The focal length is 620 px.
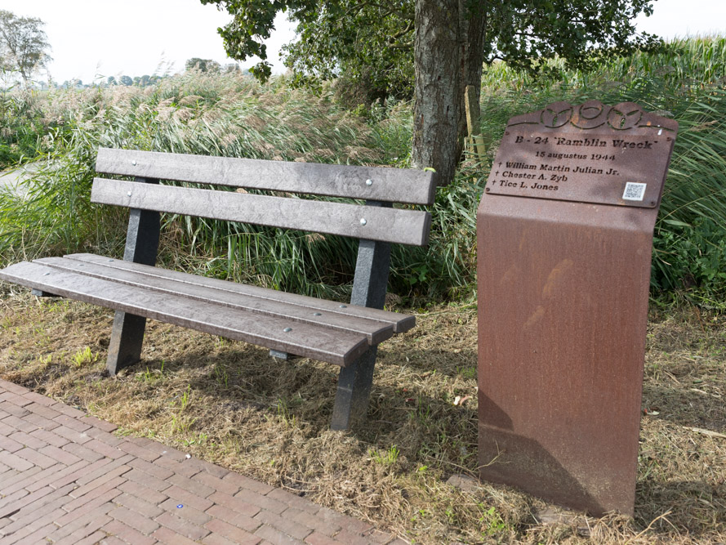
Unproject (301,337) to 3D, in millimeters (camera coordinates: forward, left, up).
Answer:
(2363, 232, -244)

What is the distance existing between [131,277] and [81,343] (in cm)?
88

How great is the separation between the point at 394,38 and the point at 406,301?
437 cm

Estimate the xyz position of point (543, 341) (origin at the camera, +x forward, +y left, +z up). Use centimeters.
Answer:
(216, -62, -24)

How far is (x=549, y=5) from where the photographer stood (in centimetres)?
544

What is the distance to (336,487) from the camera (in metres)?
2.36

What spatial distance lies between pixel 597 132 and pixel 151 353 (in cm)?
272

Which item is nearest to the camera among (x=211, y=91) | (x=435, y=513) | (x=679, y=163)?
(x=435, y=513)

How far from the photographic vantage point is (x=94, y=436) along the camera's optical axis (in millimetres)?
2771

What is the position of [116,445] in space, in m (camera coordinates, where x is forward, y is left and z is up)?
(2.69, 1.06, -0.75)

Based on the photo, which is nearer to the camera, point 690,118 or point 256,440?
point 256,440

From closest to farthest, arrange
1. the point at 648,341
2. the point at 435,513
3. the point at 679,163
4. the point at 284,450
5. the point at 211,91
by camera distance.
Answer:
the point at 435,513
the point at 284,450
the point at 648,341
the point at 679,163
the point at 211,91

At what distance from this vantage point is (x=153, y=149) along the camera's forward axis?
195 inches

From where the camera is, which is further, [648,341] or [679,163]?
[679,163]

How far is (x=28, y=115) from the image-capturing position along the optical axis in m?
9.71

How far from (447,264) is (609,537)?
2493mm

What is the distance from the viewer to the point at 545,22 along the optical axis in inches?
254

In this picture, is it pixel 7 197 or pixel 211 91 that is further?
pixel 211 91

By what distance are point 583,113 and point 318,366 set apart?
6.41 ft

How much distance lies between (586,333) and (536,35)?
5.59 meters

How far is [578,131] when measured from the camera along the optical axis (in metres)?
2.16

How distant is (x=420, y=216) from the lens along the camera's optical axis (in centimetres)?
261

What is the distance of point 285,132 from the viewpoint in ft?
16.4
